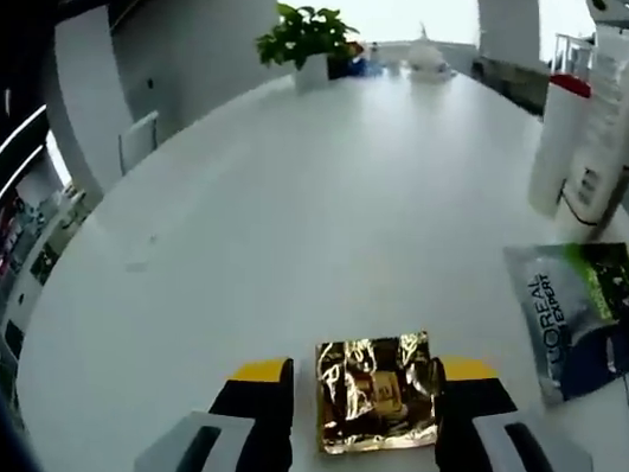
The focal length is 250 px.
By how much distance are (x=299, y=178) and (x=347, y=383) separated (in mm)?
226

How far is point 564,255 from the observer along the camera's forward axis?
121mm

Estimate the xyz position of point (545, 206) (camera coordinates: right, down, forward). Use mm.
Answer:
(207, -32, 156)

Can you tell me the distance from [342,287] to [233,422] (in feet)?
0.376

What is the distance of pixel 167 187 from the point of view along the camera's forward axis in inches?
15.54

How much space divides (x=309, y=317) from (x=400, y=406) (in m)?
0.079

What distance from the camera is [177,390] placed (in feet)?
0.423

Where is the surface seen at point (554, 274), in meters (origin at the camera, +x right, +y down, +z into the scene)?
(0.168, 0.025, 0.115)

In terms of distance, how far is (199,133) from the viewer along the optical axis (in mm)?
682

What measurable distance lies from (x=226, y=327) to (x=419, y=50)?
0.892 m

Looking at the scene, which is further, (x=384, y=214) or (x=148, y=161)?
(x=148, y=161)

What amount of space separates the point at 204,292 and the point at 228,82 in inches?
101.01

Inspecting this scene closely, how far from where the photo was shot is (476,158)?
0.245 metres

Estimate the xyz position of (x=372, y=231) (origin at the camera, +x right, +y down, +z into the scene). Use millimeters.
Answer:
(45, -3, 192)

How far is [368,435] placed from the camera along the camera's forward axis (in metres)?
0.082

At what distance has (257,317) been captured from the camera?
16.0 cm

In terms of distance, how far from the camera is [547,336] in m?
0.091

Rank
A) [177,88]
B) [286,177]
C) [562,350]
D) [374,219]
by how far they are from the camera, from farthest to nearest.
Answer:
[177,88] > [286,177] > [374,219] > [562,350]

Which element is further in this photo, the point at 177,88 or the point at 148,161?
the point at 177,88

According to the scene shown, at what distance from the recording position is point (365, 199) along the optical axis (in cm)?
22.5

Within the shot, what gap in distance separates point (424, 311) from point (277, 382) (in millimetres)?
95

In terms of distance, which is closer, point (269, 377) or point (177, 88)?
point (269, 377)

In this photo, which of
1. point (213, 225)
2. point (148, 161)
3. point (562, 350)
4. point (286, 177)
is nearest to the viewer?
point (562, 350)
